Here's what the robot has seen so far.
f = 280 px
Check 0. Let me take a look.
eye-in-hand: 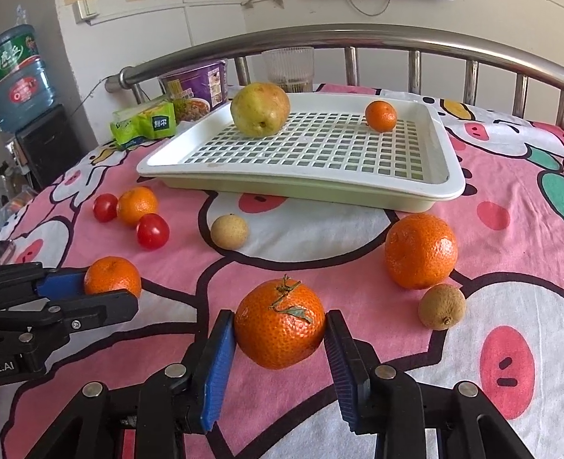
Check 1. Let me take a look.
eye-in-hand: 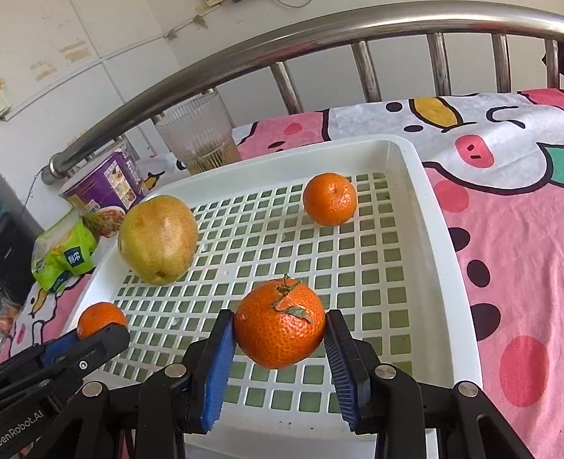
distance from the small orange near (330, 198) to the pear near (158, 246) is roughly 13.0 centimeters
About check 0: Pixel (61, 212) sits 30.0 centimeters from the camera.
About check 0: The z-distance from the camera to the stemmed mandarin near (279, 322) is 9.8 centimeters.
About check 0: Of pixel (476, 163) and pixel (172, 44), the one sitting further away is pixel (172, 44).
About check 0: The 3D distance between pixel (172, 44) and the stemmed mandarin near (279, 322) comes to 135.0 centimeters.
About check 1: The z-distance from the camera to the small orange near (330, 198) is 19.2 centimeters.
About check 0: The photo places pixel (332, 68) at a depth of 142.3 centimeters.
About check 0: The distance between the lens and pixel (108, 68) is 77.1 centimeters.
